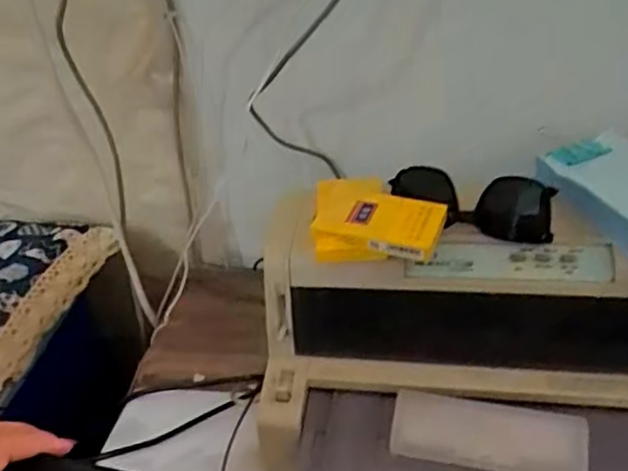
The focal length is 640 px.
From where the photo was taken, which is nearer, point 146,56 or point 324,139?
point 146,56

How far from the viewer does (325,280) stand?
1.824ft

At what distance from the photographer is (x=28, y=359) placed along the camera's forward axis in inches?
28.12

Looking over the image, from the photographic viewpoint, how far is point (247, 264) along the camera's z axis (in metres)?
0.867

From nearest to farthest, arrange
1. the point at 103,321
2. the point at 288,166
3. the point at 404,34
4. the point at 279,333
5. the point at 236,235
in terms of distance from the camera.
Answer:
the point at 279,333
the point at 404,34
the point at 288,166
the point at 236,235
the point at 103,321

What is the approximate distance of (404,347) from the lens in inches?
22.46

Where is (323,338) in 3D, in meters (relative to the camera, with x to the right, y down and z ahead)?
(0.008, 0.093, 0.580)

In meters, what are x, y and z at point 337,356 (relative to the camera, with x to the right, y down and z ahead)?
(0.022, 0.110, 0.585)

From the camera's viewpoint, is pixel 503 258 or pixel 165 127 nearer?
pixel 503 258

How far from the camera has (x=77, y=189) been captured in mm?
847

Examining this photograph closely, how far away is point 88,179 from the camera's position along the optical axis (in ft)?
2.717

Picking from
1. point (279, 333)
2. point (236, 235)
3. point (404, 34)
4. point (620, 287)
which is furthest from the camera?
point (236, 235)

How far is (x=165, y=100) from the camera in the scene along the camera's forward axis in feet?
2.377

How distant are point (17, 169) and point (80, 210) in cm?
9.3

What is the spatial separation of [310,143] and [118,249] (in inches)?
11.10

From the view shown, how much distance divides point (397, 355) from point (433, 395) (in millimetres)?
48

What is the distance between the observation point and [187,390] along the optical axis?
0.689 meters

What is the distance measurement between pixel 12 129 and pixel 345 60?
1.432ft

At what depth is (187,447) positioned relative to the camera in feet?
2.084

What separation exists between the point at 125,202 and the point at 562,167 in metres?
0.541

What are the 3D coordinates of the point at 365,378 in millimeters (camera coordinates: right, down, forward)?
(45, 126, 569)

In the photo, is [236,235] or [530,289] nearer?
[530,289]

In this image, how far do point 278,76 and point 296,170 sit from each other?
183 millimetres
